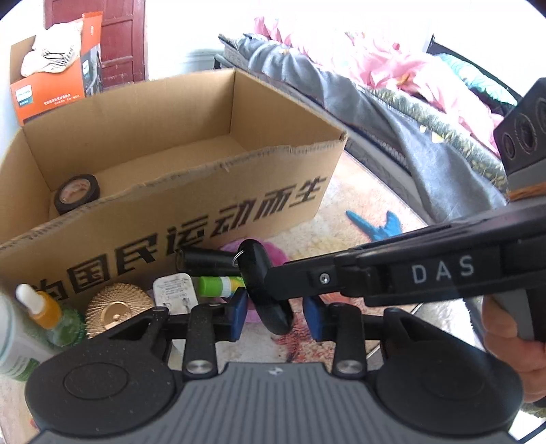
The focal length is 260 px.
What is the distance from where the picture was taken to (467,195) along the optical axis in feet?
1.033

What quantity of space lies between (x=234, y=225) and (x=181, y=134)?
0.212 meters

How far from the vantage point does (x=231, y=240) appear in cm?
22.4

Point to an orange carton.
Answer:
(55, 85)

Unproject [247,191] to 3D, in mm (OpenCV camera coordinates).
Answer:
(-21, -32, 186)

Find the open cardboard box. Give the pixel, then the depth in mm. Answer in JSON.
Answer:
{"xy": [204, 218], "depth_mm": 180}

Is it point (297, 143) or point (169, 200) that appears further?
point (297, 143)

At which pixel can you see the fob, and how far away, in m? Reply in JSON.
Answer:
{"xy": [262, 285], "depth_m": 0.140}

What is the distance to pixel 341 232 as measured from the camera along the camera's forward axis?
0.946 feet

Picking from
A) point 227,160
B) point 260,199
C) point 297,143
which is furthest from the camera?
point 297,143

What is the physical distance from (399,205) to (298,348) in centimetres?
26.2

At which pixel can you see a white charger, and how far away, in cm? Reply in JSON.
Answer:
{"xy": [170, 297], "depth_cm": 15.7}

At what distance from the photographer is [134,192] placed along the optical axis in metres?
0.126

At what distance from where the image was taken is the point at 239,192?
182 mm

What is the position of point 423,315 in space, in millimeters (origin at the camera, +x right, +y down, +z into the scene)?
(163, 89, 237)

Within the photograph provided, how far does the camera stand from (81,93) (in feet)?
2.551

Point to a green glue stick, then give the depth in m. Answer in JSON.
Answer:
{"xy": [218, 285], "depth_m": 0.180}

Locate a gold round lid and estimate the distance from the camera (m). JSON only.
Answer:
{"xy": [115, 307], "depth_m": 0.144}

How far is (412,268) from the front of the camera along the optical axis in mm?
66

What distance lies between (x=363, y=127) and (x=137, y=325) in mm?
498

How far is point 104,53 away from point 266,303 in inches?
80.84

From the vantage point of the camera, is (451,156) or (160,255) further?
(451,156)

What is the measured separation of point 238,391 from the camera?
0.050 meters
